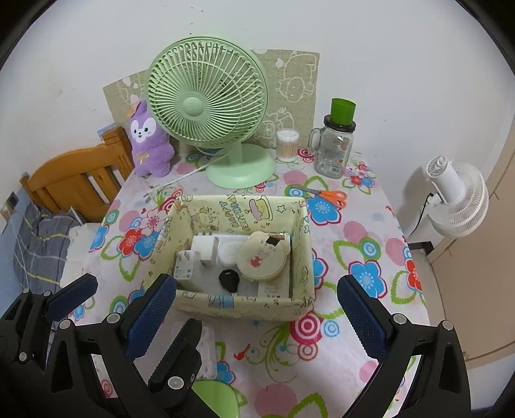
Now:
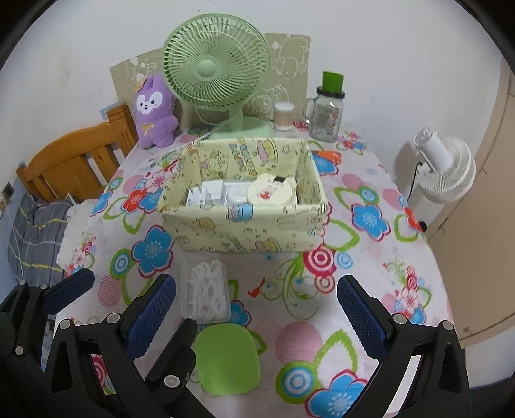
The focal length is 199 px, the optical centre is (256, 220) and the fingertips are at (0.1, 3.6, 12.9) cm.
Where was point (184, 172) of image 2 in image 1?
[171, 235]
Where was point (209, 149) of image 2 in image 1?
[198, 204]
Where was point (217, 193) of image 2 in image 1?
[207, 253]
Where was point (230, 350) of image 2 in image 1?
[215, 402]
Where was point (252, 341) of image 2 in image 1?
[234, 396]
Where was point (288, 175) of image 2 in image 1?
[284, 231]
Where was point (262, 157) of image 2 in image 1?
[255, 215]
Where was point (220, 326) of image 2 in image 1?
[208, 382]
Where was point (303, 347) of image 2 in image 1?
[279, 404]
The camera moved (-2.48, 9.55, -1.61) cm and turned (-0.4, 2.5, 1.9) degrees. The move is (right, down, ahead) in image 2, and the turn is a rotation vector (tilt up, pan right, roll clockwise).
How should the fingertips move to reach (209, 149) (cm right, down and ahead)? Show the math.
Same point in image 1: (198, 204)
Lens distortion: too large to triangulate
Depth by eye ~ 30.8 cm
Right of the camera ~ -7.7 cm
Down from the camera ~ -11.8 cm
Offset = (right, down, depth) - fingertips = (-7.7, -11.8, 30.8) - (0.1, 3.6, 12.9) = (-7.8, -15.4, 17.9) cm
Between the fingers? no
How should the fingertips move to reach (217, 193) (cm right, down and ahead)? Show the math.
Same point in image 1: (207, 253)
Lens distortion: small
With the camera's turn undone = (207, 253) rotated by (0.4, -2.5, -1.9) degrees = (199, 254)
Parallax in y = 254 - 193 = 61 px
Pixels from centre = 254 - 220 = 34 px
Depth = (focal length * move down - pixels from centre * move ahead) / parallax = (199 * 9.55 - 34 * (-1.61)) / 61 = (1900.45 - (-54.74)) / 61 = 1955.19 / 61 = 32.1 cm
Right of the camera = (x - centre x) * depth / focal length = (217 - 256) * 32.1 / 199 = -6.3 cm
Down from the camera = (y - centre y) * depth / focal length = (193 - 220) * 32.1 / 199 = -4.4 cm
Offset = (right, down, depth) - fingertips = (-6.3, -4.4, 32.1) - (0.1, 3.6, 12.9) = (-6.4, -8.0, 19.2) cm
Between the fingers? no
